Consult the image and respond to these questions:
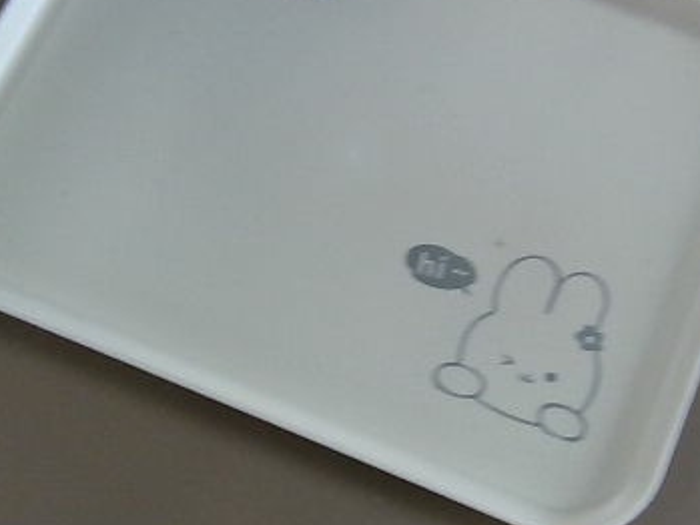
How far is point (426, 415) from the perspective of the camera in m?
0.34

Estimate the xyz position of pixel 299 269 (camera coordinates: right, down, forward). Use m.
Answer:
(-0.019, 0.003, 0.360)

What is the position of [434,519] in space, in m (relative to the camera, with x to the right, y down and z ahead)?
(0.030, 0.093, 0.329)

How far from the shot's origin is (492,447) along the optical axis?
13.17 inches

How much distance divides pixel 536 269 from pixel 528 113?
2.60 inches

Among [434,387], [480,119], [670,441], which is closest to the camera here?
[670,441]

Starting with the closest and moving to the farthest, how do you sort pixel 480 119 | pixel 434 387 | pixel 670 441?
pixel 670 441 < pixel 434 387 < pixel 480 119

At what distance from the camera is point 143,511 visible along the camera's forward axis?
1.102 ft

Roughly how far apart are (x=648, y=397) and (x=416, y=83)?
0.16 metres

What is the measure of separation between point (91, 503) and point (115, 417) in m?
0.03

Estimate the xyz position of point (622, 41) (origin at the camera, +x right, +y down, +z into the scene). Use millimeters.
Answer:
(113, -91, 383)

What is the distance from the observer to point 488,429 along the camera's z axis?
1.105ft

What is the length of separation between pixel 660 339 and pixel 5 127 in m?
0.27

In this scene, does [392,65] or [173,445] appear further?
[392,65]

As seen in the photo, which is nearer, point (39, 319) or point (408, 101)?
point (39, 319)

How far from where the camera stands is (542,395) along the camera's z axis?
33.9cm

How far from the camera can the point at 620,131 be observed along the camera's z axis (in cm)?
37.0

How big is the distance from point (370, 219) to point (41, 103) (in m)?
0.14

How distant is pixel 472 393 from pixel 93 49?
0.686ft

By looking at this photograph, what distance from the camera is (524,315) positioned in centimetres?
34.9

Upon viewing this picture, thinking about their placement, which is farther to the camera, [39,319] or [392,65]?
[392,65]

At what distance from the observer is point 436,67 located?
383mm

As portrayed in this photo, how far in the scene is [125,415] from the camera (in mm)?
347
